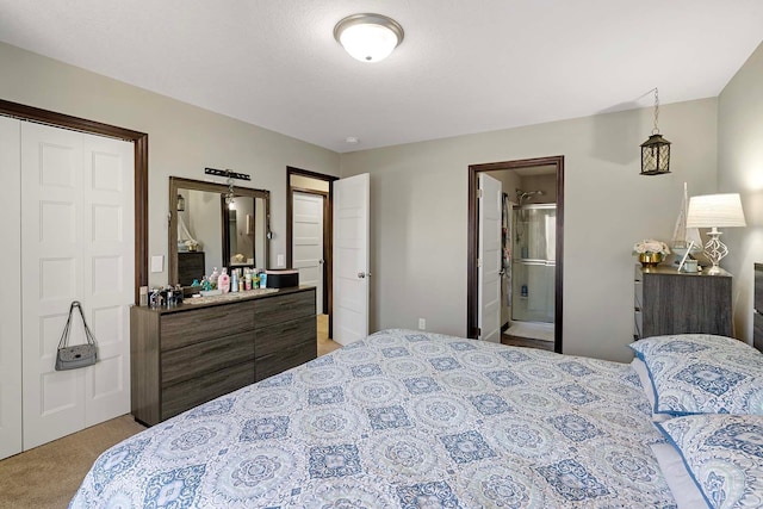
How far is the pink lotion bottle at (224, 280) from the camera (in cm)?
323.8
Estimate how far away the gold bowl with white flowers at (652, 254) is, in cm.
266.2
